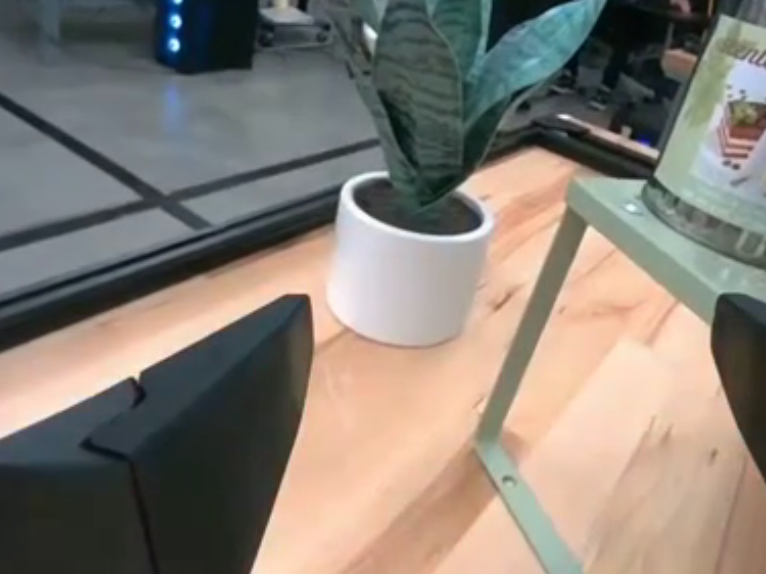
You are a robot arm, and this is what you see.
Give the along-axis distance from the fingertip plane to the candle jar at x=760, y=107. Tell me briefly. Around 11.2 cm to go.
Looking through the wrist camera, do I go up or down to face the candle jar at x=760, y=107 head-on? Tell me briefly. Up, in its own frame.
Is the candle jar at x=760, y=107 sitting left or right of the fingertips? Tell me briefly. Right!
